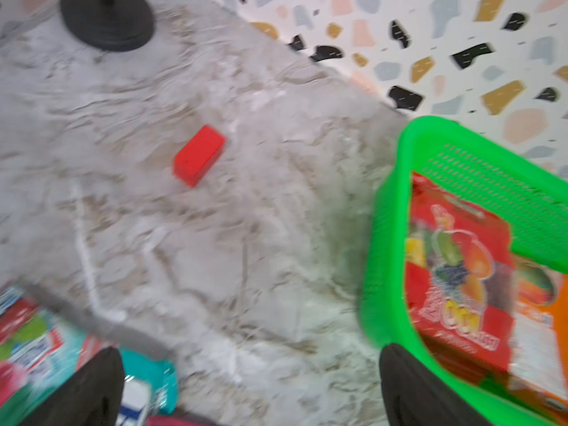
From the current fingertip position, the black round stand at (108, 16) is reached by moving 17.3 cm to the left, 11.9 cm up and 34.0 cm forward.
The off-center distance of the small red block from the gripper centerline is 5.1 cm to the left.
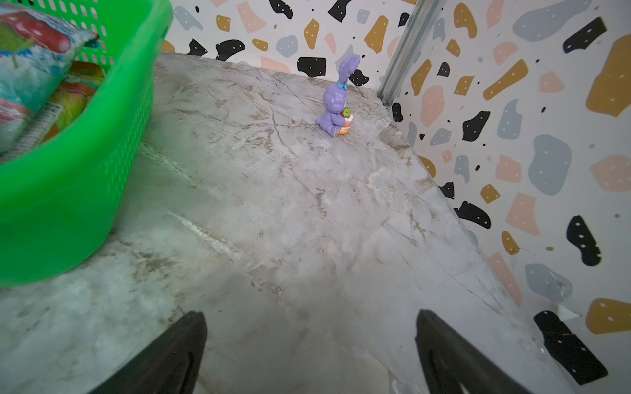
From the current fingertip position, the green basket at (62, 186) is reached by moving 8.8 cm to the left, 5.6 cm up and 0.7 cm forward.
